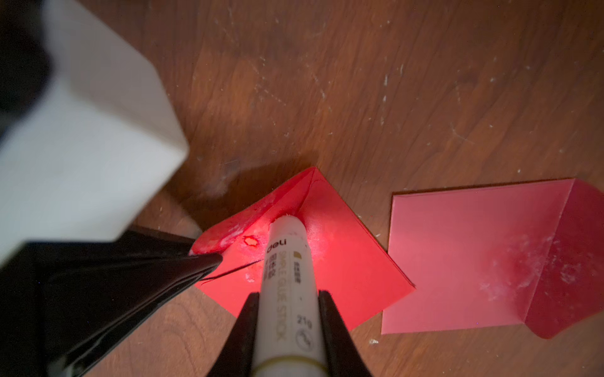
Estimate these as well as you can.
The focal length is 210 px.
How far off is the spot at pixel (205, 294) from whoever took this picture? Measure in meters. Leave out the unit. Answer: 0.181
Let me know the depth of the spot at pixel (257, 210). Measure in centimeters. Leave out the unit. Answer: 14.6
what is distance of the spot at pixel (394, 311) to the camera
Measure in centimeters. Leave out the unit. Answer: 18.9
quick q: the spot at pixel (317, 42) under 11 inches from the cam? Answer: yes
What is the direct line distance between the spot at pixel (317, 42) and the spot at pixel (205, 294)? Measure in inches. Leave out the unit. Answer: 7.7
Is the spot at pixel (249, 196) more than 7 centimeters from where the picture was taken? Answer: yes
